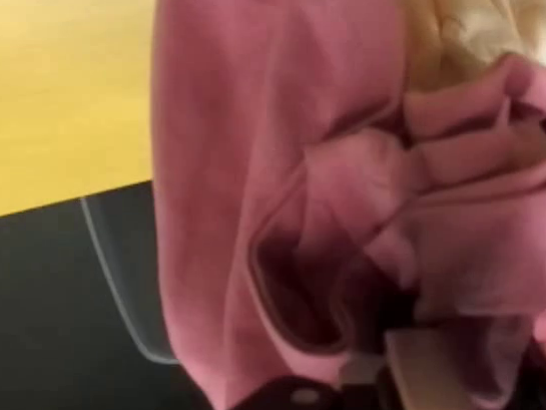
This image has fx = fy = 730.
how far the spot at (x=70, y=233) from the spot at (x=507, y=299)
In cm, please. Just the number.
208.5
How far away from the viewer does the spot at (x=507, y=299) sit (cm)? Just the number.
12.8
The spot at (x=70, y=233) is how far from the camera (cm)? Just the number.
212.0
Which has the lower depth value, the spot at (x=76, y=41) or the spot at (x=492, y=337)?
spot at (x=492, y=337)
What's the as-the-crow-flies distance from the spot at (x=20, y=267) to the spot at (x=408, y=275) (cm)? Just the number.
221.4
Check whether the distance from the camera to the spot at (x=20, y=267) is below 380 centimeters. Reply YES or NO.
YES
How far does the camera sit from the spot at (x=466, y=233) (cm)? Just the number.
13.1
depth of the spot at (x=408, y=275)
In cm, please. Just the number.
13.6
